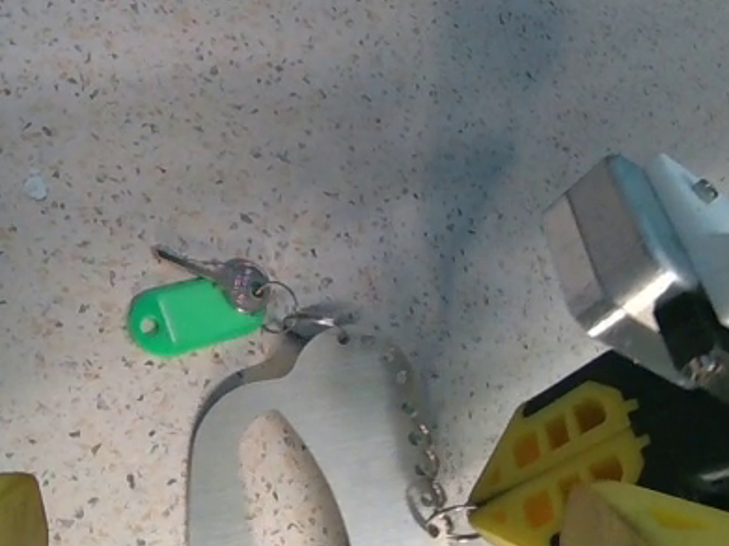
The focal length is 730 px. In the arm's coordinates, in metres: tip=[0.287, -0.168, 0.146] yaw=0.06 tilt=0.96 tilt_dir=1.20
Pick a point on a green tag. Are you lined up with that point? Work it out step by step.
Green tag: at (191, 313)
Spot straight below the gripper: (57, 518)
Gap right in the image: about 0.034 m
Gap up in the image: about 0.063 m
Image right, in the arm's axes = (cos(yaw), sin(yaw)) = (cos(0.06), sin(0.06)) = (0.998, 0.060)
Image up, in the arm's axes = (-sin(yaw), cos(yaw)) = (-0.060, 0.998)
Move = gap right * image right + gap up * image up = 0.034 * (0.998, 0.060) + 0.063 * (-0.060, 0.998) = (0.030, 0.065) m
New position = tip + move = (0.287, -0.168) + (0.030, 0.065) = (0.317, -0.103) m
Distance to move = sqrt(0.030^2 + 0.065^2) = 0.072 m
Lined up (within 0.02 m)? 0.072 >= 0.02, so no
